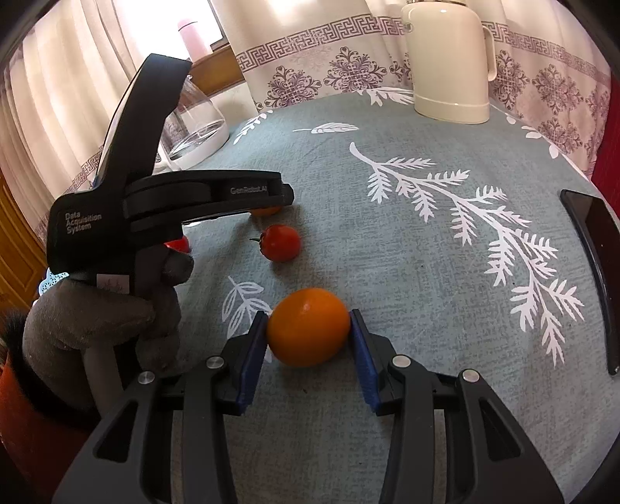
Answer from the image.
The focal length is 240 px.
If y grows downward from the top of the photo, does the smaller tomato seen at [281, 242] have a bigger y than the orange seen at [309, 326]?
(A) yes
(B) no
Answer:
B
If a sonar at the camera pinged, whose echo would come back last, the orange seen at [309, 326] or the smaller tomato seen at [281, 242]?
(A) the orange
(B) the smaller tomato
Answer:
B
